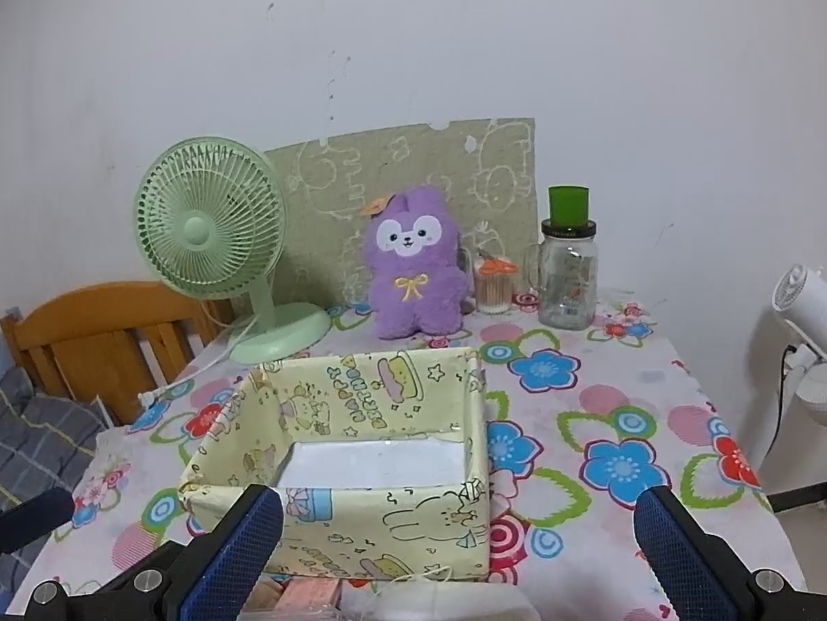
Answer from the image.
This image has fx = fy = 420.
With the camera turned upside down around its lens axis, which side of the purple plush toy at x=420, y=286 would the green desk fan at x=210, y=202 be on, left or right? right
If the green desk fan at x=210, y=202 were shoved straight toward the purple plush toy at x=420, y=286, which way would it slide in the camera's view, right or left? right
